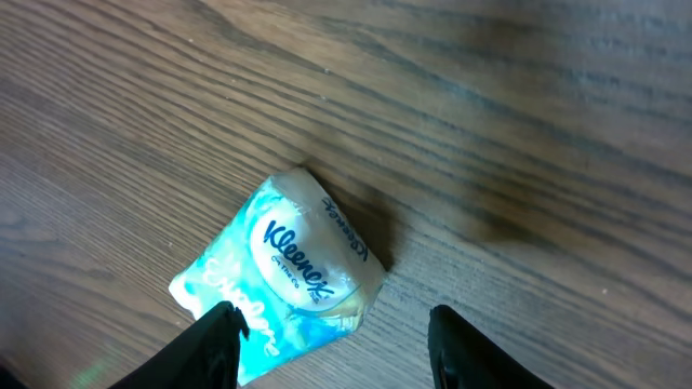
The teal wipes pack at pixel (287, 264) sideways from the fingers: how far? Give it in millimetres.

17 millimetres left

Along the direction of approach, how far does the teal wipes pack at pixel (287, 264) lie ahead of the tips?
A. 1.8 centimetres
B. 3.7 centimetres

A.

